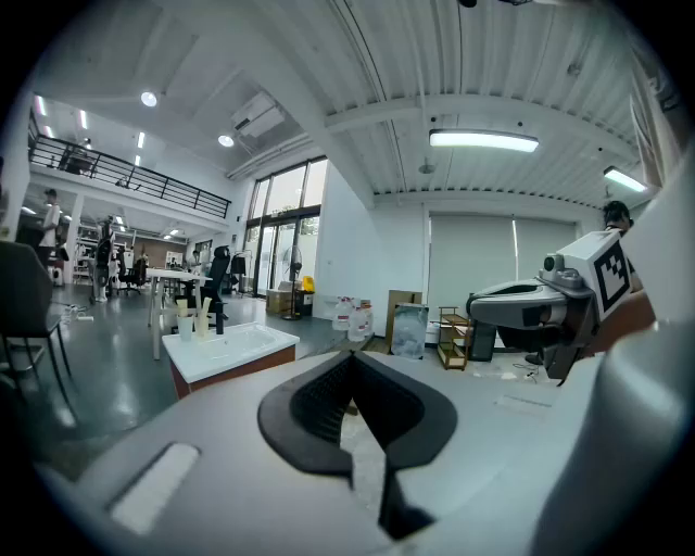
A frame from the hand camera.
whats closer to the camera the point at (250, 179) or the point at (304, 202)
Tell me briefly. The nearer one is the point at (304, 202).
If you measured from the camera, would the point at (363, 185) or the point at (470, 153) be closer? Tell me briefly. The point at (470, 153), it seems.
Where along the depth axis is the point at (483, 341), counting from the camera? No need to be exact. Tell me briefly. 2.1 m.
